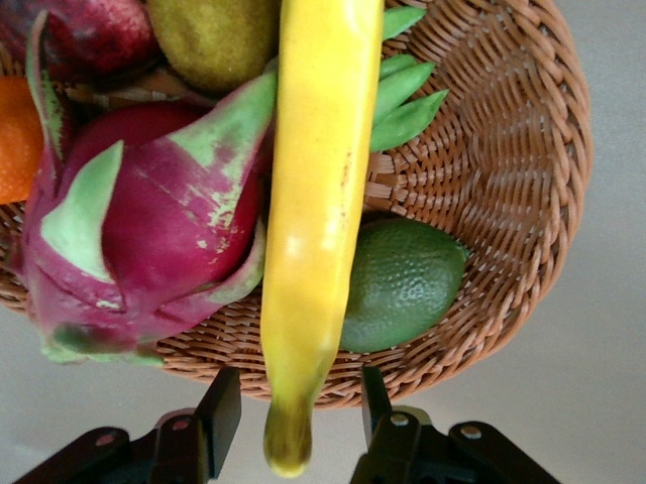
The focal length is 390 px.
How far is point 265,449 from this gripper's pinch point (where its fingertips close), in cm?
2.7

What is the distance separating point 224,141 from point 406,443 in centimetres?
11.9

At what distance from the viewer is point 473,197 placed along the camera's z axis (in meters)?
0.22

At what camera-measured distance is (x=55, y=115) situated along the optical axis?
0.15 metres

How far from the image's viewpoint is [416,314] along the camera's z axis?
0.615ft

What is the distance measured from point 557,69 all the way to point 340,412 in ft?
0.85

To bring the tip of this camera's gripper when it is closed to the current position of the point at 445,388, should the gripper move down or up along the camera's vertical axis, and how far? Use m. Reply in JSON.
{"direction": "down", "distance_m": 0.047}

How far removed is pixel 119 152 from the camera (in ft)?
0.40

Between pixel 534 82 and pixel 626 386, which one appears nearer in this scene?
pixel 534 82

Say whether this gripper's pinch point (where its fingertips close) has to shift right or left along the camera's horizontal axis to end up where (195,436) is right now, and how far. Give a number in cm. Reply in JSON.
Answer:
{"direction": "left", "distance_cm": 2.6}

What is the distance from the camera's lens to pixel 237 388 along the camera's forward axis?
6.03 inches

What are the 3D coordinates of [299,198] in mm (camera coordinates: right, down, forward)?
(-10, -18, 154)

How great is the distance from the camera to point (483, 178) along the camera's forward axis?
0.21 m

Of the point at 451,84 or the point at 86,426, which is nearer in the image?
the point at 451,84

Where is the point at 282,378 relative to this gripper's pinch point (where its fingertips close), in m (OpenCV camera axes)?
(-0.007, -0.004, -0.003)

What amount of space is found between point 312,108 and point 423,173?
0.334 ft

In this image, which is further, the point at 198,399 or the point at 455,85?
the point at 198,399

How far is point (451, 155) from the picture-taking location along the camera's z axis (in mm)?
220

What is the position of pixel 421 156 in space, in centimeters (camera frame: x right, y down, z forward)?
(5.4, -4.9, 22.0)

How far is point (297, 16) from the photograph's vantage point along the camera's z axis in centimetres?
13.5

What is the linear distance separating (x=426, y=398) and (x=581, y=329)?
118 mm

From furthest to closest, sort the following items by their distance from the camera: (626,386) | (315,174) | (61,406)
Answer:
1. (61,406)
2. (626,386)
3. (315,174)

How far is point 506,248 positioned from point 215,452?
0.16 metres

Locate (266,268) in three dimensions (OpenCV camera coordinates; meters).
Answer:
(-0.025, 0.011, 0.167)

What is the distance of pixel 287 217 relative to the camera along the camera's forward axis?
0.16m

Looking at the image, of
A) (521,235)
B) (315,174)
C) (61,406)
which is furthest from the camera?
(61,406)

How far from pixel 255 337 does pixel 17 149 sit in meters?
0.15
